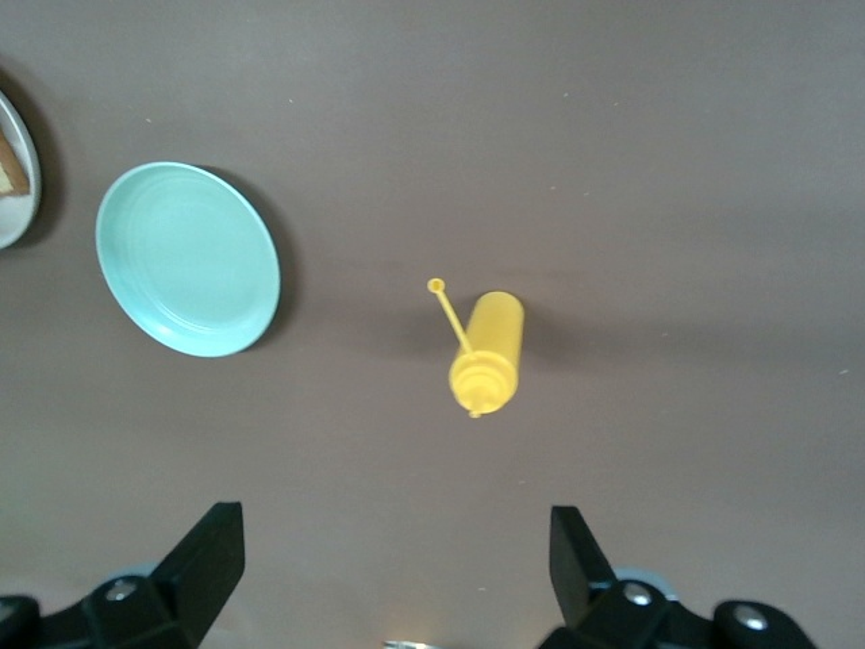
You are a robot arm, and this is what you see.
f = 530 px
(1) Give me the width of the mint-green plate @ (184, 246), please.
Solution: 199 millimetres
